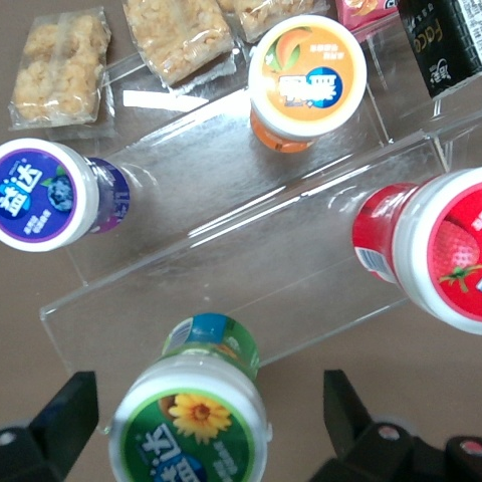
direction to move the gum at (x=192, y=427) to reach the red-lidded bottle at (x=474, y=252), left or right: right
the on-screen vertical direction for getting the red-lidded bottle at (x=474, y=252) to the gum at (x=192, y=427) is down
